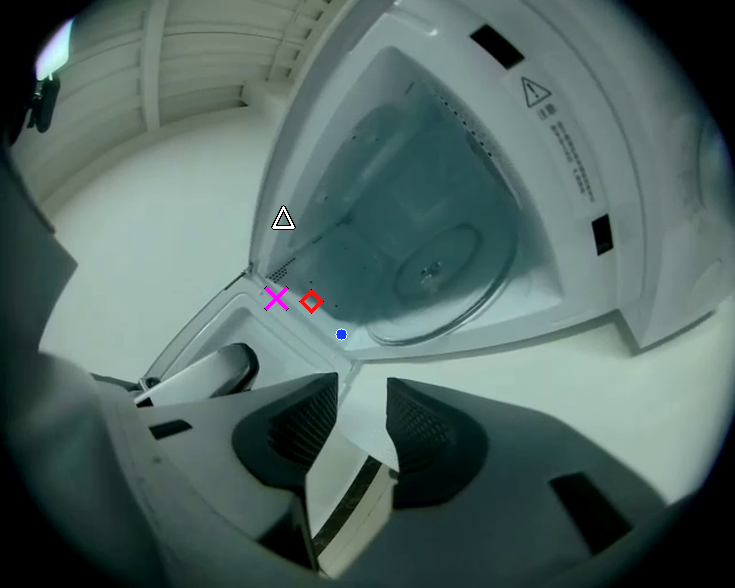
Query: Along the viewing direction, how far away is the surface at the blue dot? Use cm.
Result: 30.8
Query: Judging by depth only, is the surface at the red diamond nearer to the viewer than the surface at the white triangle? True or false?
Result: false
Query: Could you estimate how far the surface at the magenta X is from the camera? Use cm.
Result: 25.9
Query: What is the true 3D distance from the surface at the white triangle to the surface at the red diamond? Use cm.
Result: 17.2
